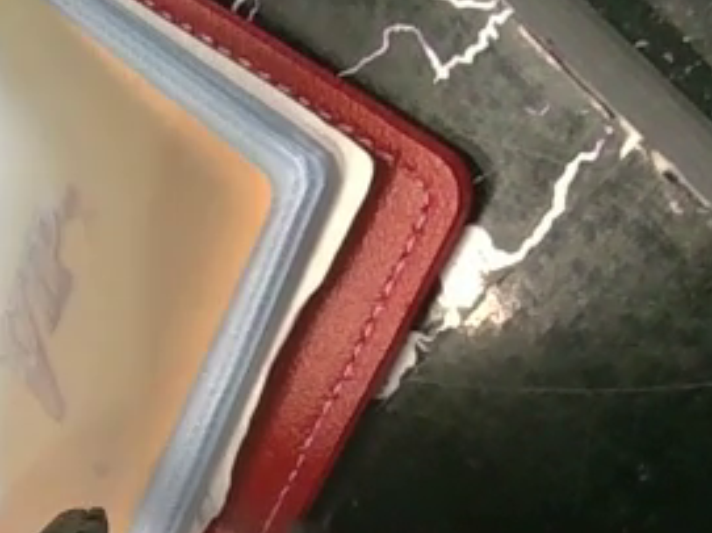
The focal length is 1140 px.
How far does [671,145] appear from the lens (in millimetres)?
115

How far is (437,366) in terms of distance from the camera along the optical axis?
0.132m

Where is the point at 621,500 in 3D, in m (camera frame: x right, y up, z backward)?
(0.028, -0.025, -0.123)

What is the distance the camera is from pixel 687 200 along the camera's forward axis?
0.371 feet

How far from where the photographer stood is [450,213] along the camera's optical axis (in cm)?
12.3

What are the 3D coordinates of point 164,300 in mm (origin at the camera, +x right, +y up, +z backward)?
(-24, -4, -138)

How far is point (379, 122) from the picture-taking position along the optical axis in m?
0.125

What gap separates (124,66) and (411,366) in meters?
0.049

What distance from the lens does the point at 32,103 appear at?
0.474ft

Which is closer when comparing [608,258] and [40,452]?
[608,258]

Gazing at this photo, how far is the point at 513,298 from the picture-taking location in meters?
0.125

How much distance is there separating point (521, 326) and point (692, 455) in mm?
22

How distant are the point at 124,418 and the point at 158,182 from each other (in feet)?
0.109

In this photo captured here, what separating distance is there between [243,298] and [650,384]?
0.045m

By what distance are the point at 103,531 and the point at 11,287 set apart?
4.0 centimetres

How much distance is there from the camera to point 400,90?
12.8 centimetres

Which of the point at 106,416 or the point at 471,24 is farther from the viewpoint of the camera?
the point at 106,416

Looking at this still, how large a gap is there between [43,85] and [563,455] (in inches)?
3.06

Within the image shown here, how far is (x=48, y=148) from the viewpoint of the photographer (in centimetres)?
14.4

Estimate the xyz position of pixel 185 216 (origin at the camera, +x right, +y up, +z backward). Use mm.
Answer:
(-20, 6, -134)
